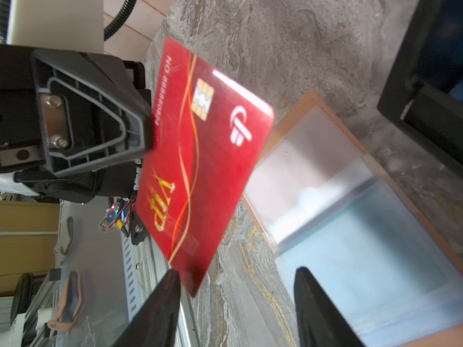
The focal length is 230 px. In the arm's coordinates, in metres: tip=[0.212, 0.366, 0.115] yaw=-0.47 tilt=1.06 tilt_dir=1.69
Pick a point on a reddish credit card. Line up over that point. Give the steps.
Reddish credit card: pixel (212, 121)
Going straight down, the gripper lands at: (329, 262)
Gap right in the image ≈ 0.021 m (measured in the arm's xy plane; from this camera angle, the point appears left of the landing spot)
Gap up in the image ≈ 0.050 m
Image right, in the arm's axes = (cos(yaw), sin(yaw)) = (cos(-0.47), sin(-0.47)) = (0.892, -0.453)
Image up, in the arm's axes = (-sin(yaw), cos(yaw)) = (0.453, 0.892)
Move = gap right × image right + gap up × image up = 0.021 × (0.892, -0.453) + 0.050 × (0.453, 0.892) = (0.041, 0.035) m
Goal = tip + move = (0.212, 0.366) + (0.041, 0.035) = (0.253, 0.401) m
Distance to move = √(0.041² + 0.035²) = 0.054 m
Lined up before moving (within 0.02 m)? 0.054 ≥ 0.02, so no
